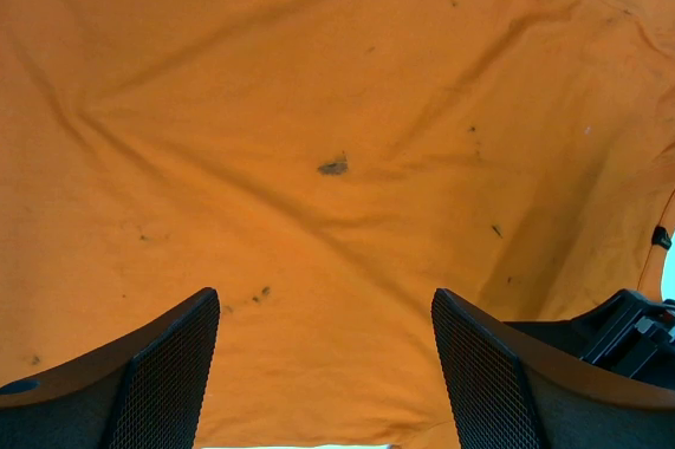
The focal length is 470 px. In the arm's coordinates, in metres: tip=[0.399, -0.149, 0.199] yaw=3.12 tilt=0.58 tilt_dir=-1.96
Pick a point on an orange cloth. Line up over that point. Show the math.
Orange cloth: pixel (324, 138)
Going straight down, the gripper lands at: (265, 180)
Error right in the picture ≈ 0.040 m
Error up in the picture ≈ 0.027 m
Picture right, in the arm's axes = (cos(yaw), sin(yaw)) = (cos(3.12), sin(3.12)) = (-1.000, 0.022)
Picture up, in the arm's axes = (-sin(yaw), cos(yaw)) = (-0.022, -1.000)
Move = error right * picture right + error up * picture up = 0.040 * (-1.000, 0.022) + 0.027 * (-0.022, -1.000) = (-0.041, -0.026) m
Target = tip + move = (0.399, -0.149) + (-0.041, -0.026) = (0.358, -0.175) m
Distance to move = sqrt((-0.041)^2 + (-0.026)^2) = 0.049 m
Lined up before the move (within 0.02 m)? 0.049 >= 0.02, so no
